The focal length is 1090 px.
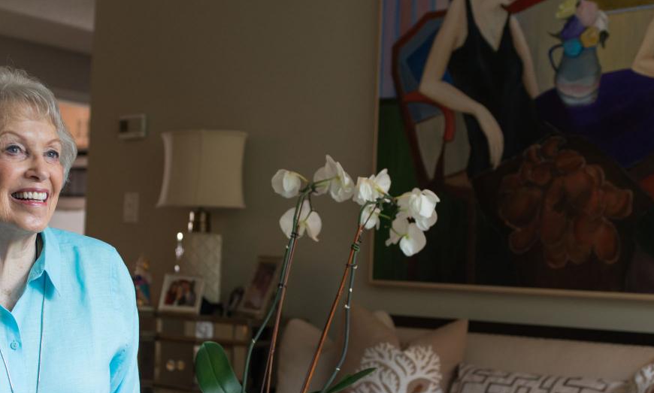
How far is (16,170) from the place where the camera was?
1738 mm

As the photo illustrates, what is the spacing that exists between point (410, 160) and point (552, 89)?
24.8 inches

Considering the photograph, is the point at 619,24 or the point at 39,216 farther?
the point at 619,24

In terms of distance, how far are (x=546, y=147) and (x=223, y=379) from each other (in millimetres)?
1946

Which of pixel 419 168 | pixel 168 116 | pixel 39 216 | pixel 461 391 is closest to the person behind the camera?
pixel 39 216

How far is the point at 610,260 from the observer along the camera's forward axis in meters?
3.70

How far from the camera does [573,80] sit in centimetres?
383

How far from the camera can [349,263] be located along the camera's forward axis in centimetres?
230

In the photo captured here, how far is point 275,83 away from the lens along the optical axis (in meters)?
4.73

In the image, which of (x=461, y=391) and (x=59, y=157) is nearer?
(x=59, y=157)

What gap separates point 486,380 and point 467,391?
0.07 metres

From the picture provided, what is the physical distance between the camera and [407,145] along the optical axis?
4.23 metres

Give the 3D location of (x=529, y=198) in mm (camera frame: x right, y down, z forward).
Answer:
(714, 6, 3883)

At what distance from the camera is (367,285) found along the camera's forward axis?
4.34 m

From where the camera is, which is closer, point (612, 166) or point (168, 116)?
point (612, 166)

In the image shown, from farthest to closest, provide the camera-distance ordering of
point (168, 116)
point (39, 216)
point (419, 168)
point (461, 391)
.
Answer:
point (168, 116) → point (419, 168) → point (461, 391) → point (39, 216)

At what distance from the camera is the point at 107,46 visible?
5372 millimetres

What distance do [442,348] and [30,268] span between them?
2.13m

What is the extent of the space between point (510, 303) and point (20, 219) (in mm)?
2525

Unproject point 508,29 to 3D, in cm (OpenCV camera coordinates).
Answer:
(66, -60, 401)

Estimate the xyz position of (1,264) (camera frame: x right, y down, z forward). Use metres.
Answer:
(-0.53, 0.11, 1.75)

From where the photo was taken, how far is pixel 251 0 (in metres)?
4.84

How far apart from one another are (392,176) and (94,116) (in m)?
1.82
